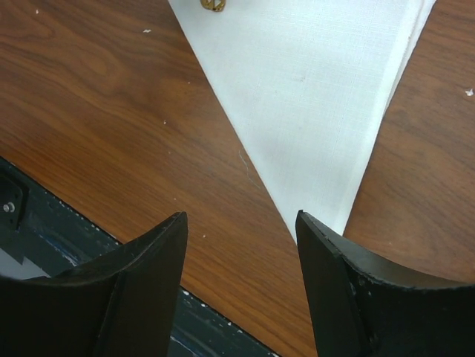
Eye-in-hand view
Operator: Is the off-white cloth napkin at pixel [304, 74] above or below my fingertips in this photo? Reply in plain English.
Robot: In the photo, the off-white cloth napkin at pixel [304, 74] is above the fingertips.
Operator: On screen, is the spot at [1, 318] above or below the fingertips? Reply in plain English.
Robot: The spot at [1, 318] appears below the fingertips in the photo.
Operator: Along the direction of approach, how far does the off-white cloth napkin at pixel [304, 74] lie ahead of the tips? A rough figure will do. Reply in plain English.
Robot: The off-white cloth napkin: 14 cm.
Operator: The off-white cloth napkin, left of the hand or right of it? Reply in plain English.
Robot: From what I can see, right.
